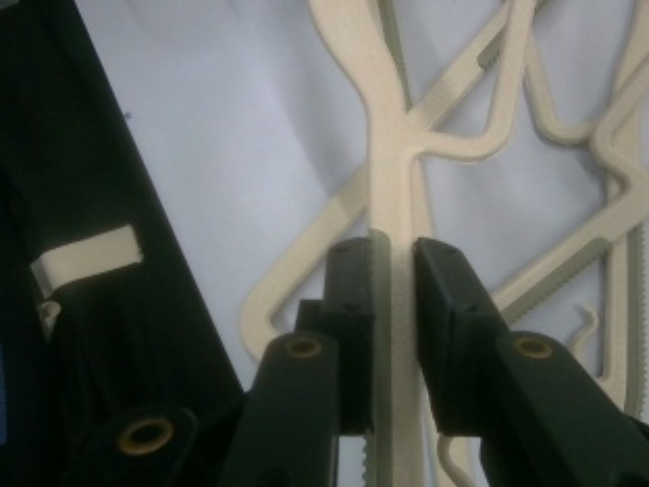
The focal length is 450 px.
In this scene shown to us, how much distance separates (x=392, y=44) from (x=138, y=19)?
11.4 cm

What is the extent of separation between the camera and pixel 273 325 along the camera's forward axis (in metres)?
0.17

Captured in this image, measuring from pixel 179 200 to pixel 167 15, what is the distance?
0.09m

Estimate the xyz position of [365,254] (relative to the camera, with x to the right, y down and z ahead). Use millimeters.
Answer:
(9, 2, 96)

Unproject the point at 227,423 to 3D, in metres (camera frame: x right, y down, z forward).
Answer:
(-0.014, 0.025, 0.064)

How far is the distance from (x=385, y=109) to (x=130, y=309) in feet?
0.65

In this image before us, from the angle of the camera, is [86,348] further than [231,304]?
Yes

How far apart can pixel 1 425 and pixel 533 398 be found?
0.27m

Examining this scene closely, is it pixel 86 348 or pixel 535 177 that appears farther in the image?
pixel 86 348

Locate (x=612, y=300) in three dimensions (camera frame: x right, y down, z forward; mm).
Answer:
(101, 20, 152)

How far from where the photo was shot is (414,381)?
0.09m

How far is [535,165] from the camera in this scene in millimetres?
166

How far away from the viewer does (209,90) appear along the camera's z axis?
193mm

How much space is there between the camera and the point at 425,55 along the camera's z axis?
0.590 feet

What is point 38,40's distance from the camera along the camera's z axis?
29.8cm

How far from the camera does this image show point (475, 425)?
0.08m

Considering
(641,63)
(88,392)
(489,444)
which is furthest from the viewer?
(88,392)

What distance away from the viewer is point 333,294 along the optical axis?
0.265 feet

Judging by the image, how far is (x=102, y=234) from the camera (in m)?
0.26

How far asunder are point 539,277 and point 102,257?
0.22m

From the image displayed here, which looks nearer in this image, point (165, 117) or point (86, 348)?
point (165, 117)

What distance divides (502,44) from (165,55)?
14.1 centimetres

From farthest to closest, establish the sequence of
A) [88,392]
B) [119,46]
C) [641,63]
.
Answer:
[88,392], [119,46], [641,63]
